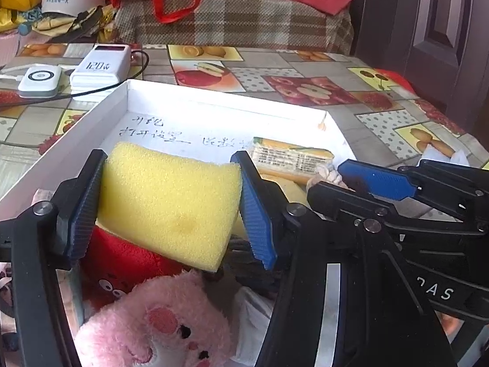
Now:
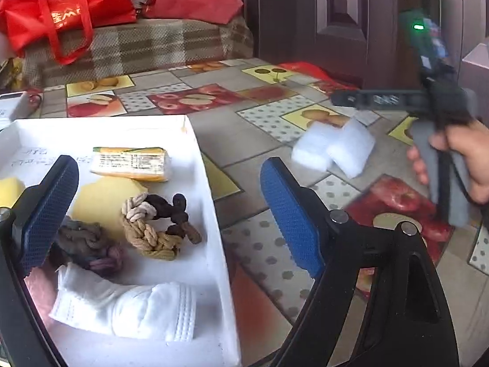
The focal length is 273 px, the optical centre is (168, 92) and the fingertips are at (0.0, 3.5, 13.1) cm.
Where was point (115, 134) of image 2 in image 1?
[245, 118]
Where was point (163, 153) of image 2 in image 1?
[331, 157]
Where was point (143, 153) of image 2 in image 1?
[311, 154]
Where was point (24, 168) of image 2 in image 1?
[137, 141]
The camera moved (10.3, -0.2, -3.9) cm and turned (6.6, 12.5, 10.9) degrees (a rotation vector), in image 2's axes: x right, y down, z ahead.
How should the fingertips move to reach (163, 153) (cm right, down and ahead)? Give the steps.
Same point in image 1: (331, 157)
Lens distortion: too large to triangulate
Depth by eye ≈ 24.7 cm
Right of the camera = (x − centre x) × depth / focal length = (163 − 168) × 24.7 / 273 = -0.5 cm
Down from the camera = (y − centre y) × depth / focal length = (153 − 92) × 24.7 / 273 = 5.5 cm
From the fingertips = (right, down, depth) − fingertips = (-0.5, 5.5, 24.7) − (0.0, 3.5, 13.1) = (-0.5, 2.0, 11.6) cm
Between the fingers? no
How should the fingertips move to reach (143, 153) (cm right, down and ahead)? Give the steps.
Same point in image 1: (311, 154)
Lens distortion: too large to triangulate
Depth by eye ≈ 24.7 cm
Right of the camera = (x − centre x) × depth / focal length = (143 − 168) × 24.7 / 273 = -2.3 cm
Down from the camera = (y − centre y) × depth / focal length = (153 − 92) × 24.7 / 273 = 5.5 cm
From the fingertips = (right, down, depth) − fingertips = (-2.3, 5.5, 24.7) − (0.0, 3.5, 13.1) = (-2.3, 2.0, 11.6) cm
Between the fingers? no
